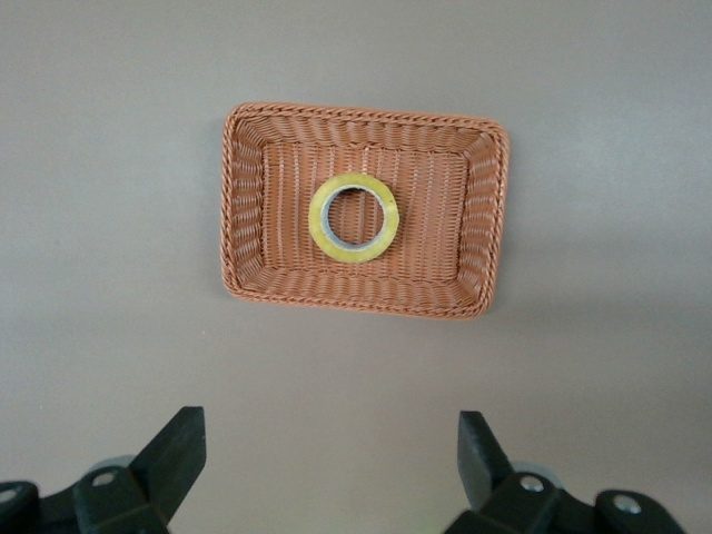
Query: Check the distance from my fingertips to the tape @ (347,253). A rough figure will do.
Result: 15 inches
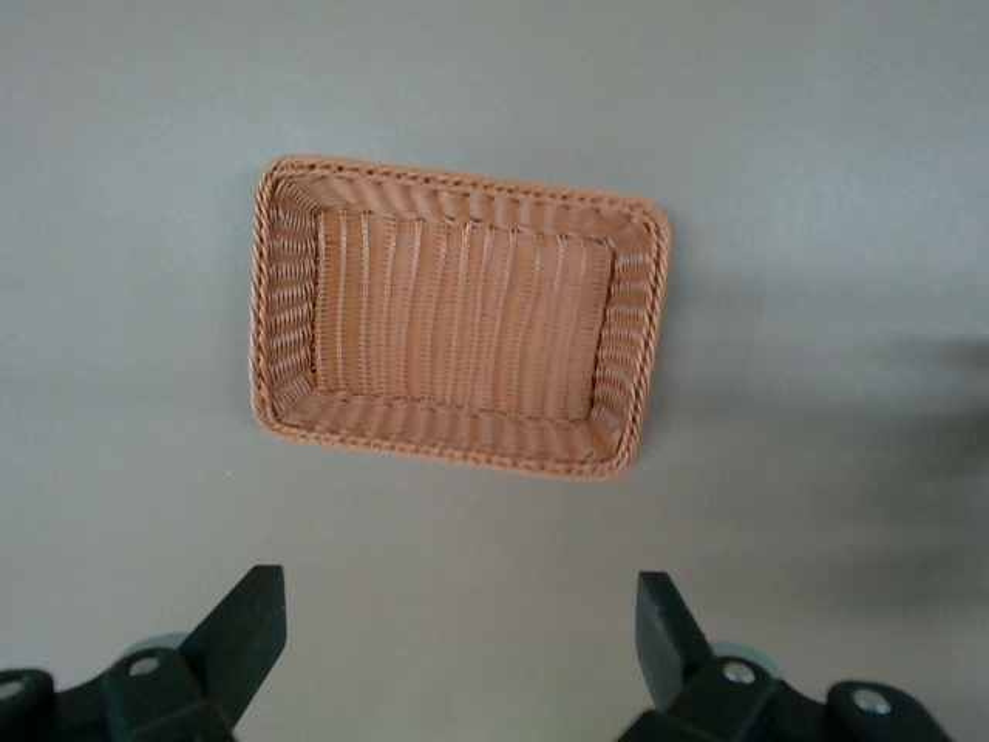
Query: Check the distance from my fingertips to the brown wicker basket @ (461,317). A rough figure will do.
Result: 17 inches
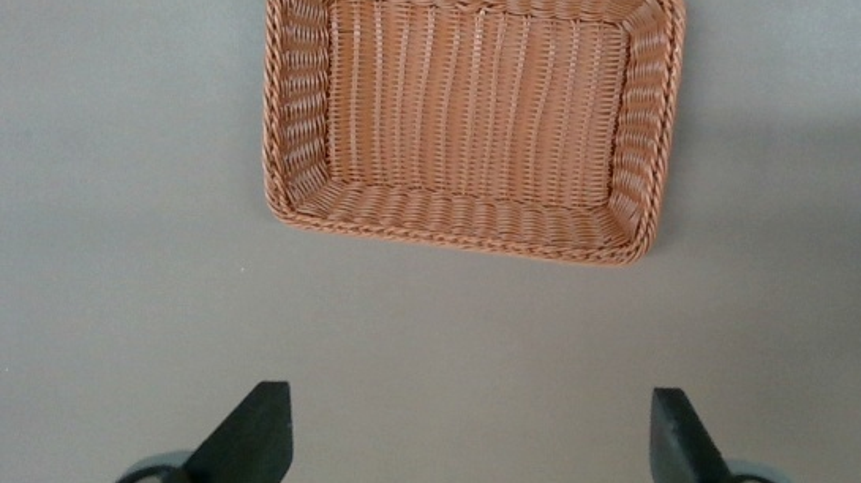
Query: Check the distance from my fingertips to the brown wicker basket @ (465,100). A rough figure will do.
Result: 17 inches
